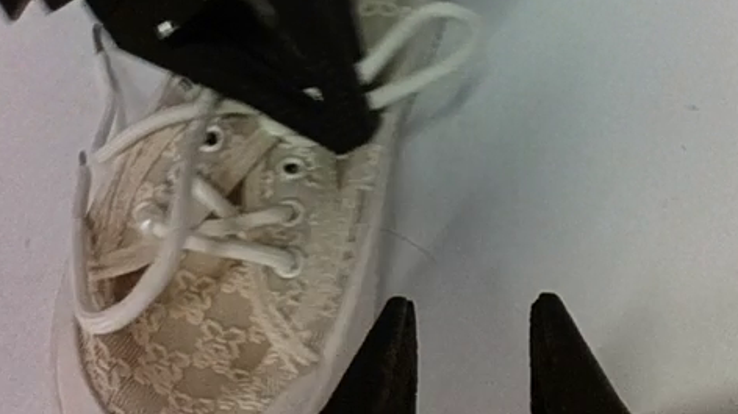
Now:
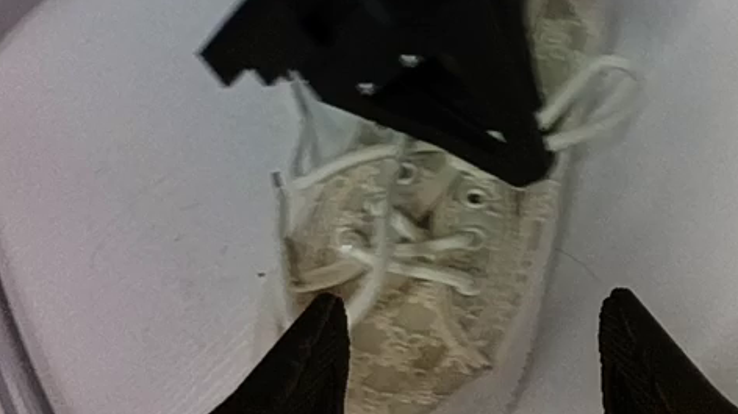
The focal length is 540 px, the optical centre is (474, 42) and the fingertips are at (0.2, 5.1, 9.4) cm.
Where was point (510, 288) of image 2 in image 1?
[335, 267]
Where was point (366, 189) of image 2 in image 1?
[169, 158]
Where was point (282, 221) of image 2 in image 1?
[83, 200]
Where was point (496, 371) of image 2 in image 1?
[325, 366]
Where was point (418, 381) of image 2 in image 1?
[238, 384]
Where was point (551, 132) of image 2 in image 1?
[374, 86]
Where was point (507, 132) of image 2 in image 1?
[324, 86]
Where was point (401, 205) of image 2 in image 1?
[208, 175]
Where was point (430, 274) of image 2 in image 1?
[242, 253]
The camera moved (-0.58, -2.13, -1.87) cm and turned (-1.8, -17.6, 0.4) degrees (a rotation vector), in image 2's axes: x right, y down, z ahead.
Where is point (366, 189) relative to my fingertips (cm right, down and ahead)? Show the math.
In image 1: (169, 158)
Lens distortion: large, but it mostly cancels out here
With the camera's turn undone = (169, 158) rotated by (1.8, 17.6, -0.4) degrees = (362, 130)
Shift in y = 130 - 189 = -59 px
Pixels from centre = 130 - 42 = 88 px
Depth = (focal length · move down - pixels from centre · move ahead) / shift = (540 · (-2.13) - 88 · (-1.87)) / (-59) = (-1150.2 - (-164.56)) / (-59) = -985.64 / (-59) = 16.7 cm
Right of the camera ≈ -3.5 cm
Down from the camera ≈ 4.7 cm
From the fingertips = (right, down, depth) - fingertips = (-3.5, 4.7, 16.7) - (0.2, 5.1, 9.4) = (-3.7, -0.4, 7.3) cm
Between the fingers? no
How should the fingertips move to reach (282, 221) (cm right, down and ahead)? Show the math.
In image 1: (83, 200)
Lens distortion: too large to triangulate
Estimated depth ≈ 18.5 cm
Right of the camera ≈ -7.1 cm
Down from the camera ≈ 6.7 cm
From the fingertips = (right, down, depth) - fingertips = (-7.1, 6.7, 18.5) - (0.2, 5.1, 9.4) = (-7.3, 1.6, 9.1) cm
Between the fingers? no
